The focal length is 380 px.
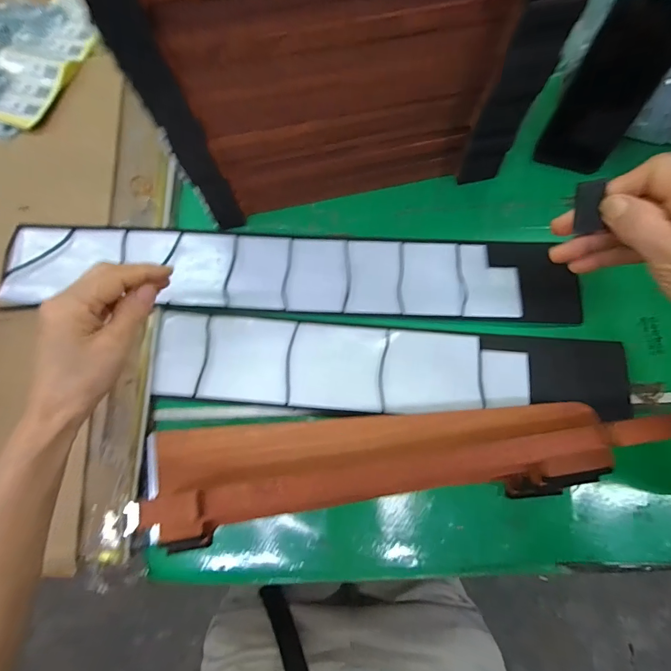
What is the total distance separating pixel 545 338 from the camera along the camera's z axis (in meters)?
0.407

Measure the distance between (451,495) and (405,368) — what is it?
0.139m

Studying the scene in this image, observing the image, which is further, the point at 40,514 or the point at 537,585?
the point at 537,585

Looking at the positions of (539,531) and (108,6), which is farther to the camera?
(539,531)

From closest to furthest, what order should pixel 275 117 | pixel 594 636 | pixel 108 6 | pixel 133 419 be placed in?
1. pixel 108 6
2. pixel 275 117
3. pixel 133 419
4. pixel 594 636

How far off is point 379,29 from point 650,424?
35.2cm

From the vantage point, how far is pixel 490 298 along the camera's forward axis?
42.1 cm

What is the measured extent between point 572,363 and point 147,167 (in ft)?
1.851

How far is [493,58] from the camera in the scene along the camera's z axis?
0.322 metres

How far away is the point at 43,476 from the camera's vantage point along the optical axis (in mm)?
240

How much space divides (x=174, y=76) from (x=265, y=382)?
273mm

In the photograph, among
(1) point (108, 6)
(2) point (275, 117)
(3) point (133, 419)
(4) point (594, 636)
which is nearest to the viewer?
(1) point (108, 6)

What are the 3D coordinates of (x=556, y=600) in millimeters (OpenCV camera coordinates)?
(538, 647, 929)

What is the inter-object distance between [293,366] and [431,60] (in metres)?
0.309

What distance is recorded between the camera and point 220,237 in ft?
1.487

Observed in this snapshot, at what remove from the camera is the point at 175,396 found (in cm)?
39.9

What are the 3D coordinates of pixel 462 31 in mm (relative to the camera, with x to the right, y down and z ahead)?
(102, -244, 308)

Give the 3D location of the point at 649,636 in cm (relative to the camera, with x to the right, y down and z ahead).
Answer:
(73.1, 70.2, 88.8)

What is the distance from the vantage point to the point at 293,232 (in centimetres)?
45.3

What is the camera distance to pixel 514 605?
0.924 m

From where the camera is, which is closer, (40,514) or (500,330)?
(40,514)

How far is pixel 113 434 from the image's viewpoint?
39.1 centimetres

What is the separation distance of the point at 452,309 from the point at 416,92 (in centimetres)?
21.5
